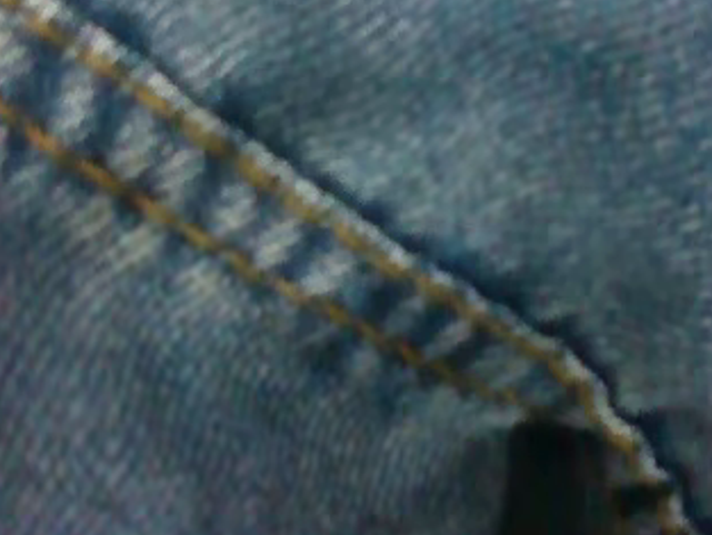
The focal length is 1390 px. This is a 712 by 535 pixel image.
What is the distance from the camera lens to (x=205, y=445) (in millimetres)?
107

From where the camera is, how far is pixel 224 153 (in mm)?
102

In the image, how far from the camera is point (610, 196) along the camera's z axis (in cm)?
10.5

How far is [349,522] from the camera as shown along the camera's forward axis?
0.363 ft

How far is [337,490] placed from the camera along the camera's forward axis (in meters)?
0.110

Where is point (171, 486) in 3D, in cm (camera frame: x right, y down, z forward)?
(-1.4, 1.7, 10.8)

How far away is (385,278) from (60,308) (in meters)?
0.024

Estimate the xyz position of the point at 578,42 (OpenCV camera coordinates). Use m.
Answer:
(0.017, -0.017, 0.103)

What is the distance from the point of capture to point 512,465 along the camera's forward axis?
11.6 cm

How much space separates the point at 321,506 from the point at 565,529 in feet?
0.063

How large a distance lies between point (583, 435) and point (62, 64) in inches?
1.98

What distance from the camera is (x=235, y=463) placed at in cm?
10.8

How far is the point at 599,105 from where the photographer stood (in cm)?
10.4

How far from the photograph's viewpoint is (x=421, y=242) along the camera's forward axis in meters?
0.105

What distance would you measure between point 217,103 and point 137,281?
0.015m

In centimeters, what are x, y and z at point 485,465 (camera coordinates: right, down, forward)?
(1.0, 1.6, 11.1)
